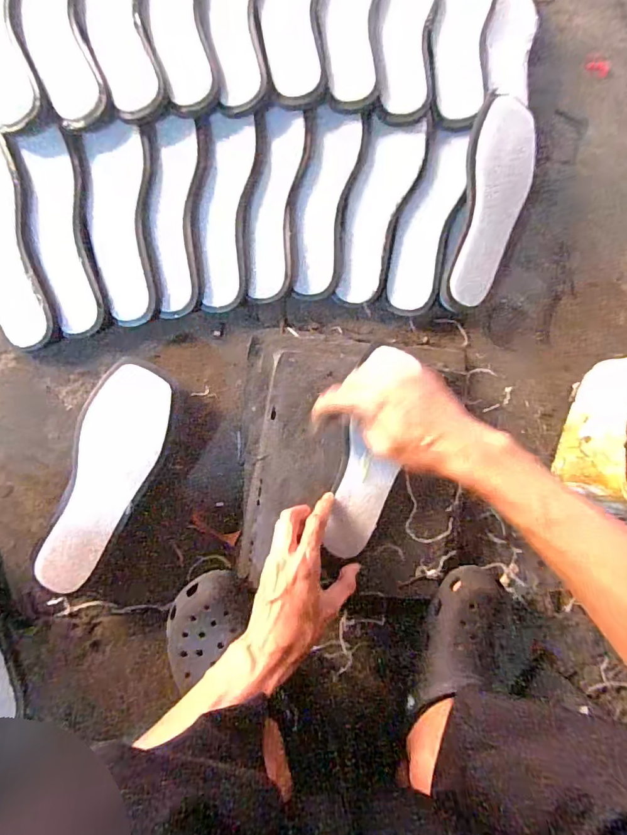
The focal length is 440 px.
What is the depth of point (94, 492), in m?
0.467
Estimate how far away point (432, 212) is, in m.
0.540
